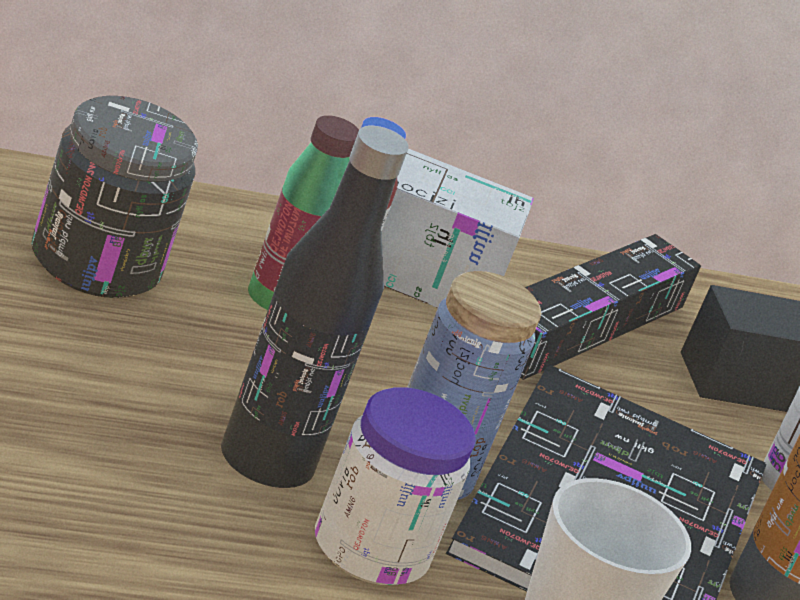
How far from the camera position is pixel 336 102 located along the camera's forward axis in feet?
7.29

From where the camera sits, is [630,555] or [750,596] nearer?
[630,555]

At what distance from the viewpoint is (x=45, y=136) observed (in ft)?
7.18

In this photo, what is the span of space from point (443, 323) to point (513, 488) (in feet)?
0.44

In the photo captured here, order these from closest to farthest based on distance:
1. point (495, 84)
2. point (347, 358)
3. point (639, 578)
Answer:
point (639, 578) → point (347, 358) → point (495, 84)

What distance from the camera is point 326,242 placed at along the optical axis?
154.9cm

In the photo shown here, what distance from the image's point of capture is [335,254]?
1.55 meters

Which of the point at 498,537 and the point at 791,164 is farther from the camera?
the point at 791,164

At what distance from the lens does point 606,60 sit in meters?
2.25

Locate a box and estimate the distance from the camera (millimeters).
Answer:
[607, 299], 1859 millimeters

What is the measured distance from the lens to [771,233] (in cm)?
238.8

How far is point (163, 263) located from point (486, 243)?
226 mm

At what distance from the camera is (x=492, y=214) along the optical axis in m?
1.83

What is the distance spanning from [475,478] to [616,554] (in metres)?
0.14

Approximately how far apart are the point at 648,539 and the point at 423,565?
5.27 inches

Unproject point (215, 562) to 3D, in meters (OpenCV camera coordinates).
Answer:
(-0.106, 0.150, 1.544)

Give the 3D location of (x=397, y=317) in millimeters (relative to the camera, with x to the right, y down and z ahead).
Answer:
(-2, 12, 1829)

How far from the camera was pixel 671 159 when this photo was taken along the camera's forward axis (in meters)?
2.32
